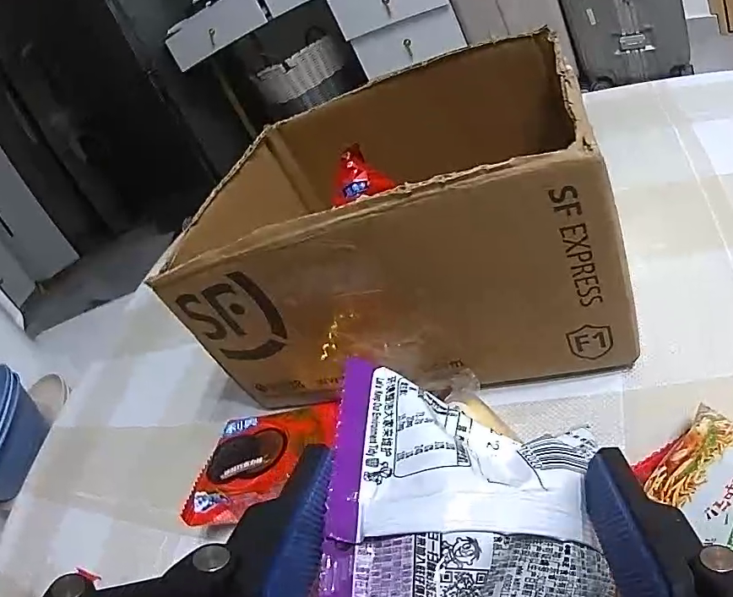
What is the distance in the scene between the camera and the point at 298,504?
93 mm

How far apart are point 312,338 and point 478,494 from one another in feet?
0.458

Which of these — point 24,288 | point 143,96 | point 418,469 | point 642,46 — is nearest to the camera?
point 418,469

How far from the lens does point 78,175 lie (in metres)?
2.426

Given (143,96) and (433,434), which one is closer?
(433,434)

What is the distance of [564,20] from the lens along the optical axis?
1377mm

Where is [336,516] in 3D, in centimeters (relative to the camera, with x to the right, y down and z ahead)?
(-0.8, 4.9, 11.0)

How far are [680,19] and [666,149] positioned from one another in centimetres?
137.5

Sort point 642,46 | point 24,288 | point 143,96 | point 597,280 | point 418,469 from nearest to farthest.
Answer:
point 418,469
point 597,280
point 642,46
point 143,96
point 24,288

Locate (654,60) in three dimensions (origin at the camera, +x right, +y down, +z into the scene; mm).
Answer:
(861, -773, 1325)

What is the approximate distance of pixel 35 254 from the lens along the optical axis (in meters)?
2.954

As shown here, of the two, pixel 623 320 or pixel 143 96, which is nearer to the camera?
pixel 623 320

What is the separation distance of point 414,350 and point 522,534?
126 millimetres

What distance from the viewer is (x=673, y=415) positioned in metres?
0.176

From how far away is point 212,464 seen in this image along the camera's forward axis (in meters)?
0.246

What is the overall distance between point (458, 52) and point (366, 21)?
150.2 cm

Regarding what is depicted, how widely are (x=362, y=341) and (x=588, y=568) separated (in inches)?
5.72

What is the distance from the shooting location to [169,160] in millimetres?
2146

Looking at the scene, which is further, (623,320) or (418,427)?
(623,320)

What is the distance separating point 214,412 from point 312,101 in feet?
5.615

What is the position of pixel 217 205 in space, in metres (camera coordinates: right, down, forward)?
(-0.089, -0.054, 0.294)

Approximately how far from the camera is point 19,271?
3049 millimetres

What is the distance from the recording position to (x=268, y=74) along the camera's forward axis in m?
1.792
